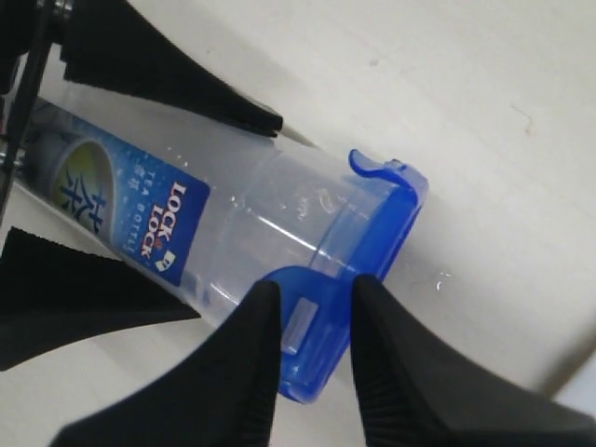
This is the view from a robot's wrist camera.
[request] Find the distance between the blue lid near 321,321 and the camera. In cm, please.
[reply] about 12.0 cm
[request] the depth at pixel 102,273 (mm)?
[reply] about 157 mm
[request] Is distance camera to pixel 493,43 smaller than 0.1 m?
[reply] no
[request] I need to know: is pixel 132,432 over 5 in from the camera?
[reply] no
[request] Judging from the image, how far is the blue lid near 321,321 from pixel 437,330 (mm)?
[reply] about 98 mm
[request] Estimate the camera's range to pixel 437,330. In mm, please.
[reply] about 199 mm
